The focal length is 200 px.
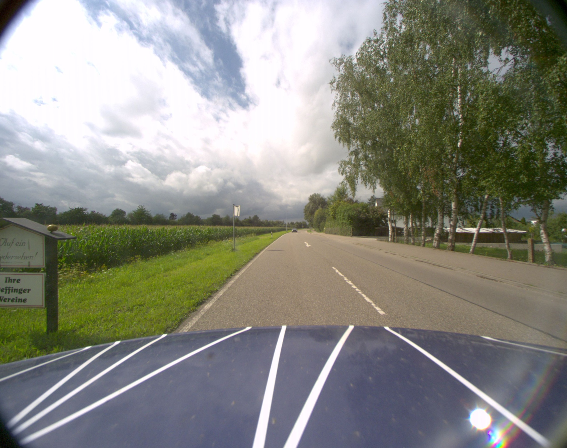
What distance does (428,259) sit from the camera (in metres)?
8.67

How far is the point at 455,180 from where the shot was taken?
384 inches

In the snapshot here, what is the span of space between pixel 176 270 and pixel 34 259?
560cm

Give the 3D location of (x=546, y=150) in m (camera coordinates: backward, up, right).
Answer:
(-5.81, 2.20, 7.63)

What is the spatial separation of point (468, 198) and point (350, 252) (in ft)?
20.1

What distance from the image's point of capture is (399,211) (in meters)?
15.8

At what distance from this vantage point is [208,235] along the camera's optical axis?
21.2 metres

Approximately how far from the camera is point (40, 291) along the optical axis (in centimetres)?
277

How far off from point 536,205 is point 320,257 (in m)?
7.64

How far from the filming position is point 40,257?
273 cm

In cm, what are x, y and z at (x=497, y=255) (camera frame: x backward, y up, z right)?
(-1410, -208, 1505)

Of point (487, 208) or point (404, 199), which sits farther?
point (404, 199)

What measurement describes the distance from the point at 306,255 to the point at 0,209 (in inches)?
4154

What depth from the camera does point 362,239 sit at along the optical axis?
20919 mm

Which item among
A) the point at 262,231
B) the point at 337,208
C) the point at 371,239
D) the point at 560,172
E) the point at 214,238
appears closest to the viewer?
the point at 560,172

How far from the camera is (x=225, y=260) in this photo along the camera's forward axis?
1000 centimetres

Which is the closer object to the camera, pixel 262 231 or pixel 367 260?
pixel 367 260

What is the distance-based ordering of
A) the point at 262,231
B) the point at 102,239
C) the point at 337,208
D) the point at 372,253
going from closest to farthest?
1. the point at 102,239
2. the point at 372,253
3. the point at 337,208
4. the point at 262,231

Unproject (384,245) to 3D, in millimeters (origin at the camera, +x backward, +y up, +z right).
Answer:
(-14543, -1377, 7319)

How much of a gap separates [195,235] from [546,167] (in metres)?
20.3

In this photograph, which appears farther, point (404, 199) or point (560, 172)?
point (404, 199)

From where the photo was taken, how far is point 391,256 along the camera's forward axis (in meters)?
10.0

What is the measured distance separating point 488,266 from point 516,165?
3.48 metres
